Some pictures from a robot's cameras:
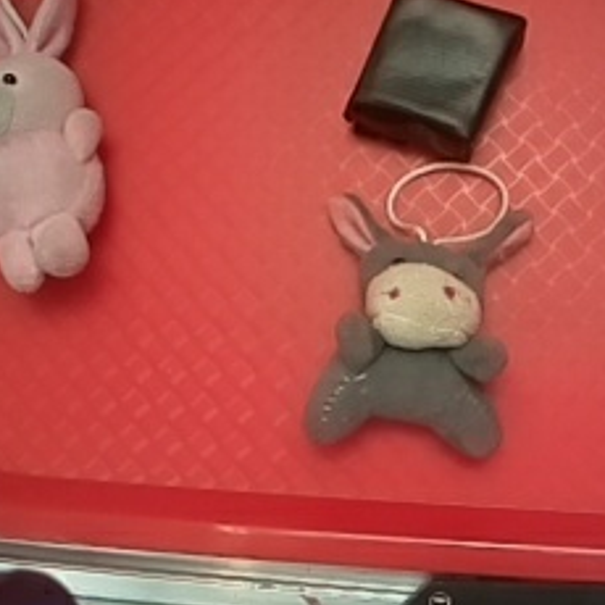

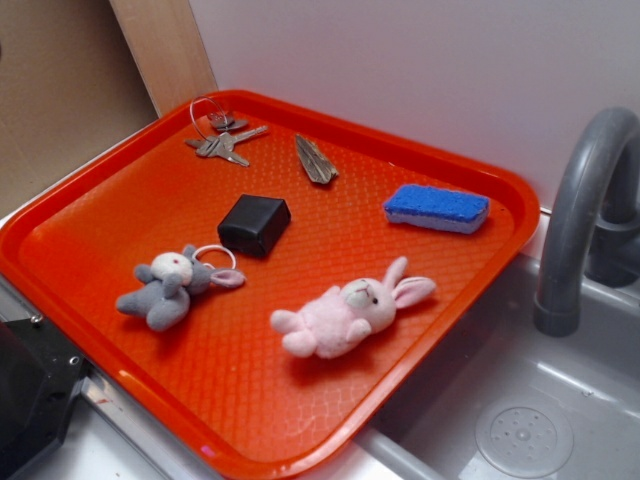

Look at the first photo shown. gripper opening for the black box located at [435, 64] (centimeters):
4
